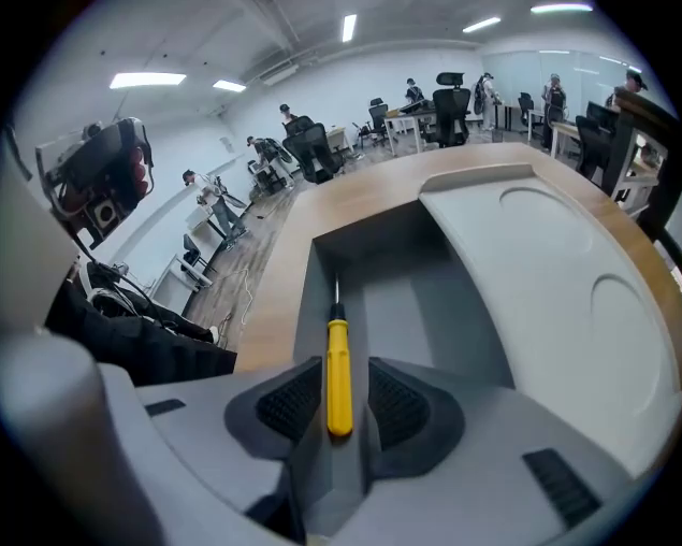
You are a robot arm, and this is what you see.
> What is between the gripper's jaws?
A screwdriver with a yellow handle is between the jaws.
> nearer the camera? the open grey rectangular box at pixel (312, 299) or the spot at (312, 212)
Should be the open grey rectangular box at pixel (312, 299).
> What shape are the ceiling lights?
The ceiling lights are long, narrow rectangles.
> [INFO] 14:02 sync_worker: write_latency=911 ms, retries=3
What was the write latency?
911 ms
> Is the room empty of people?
No, several people are in the room.
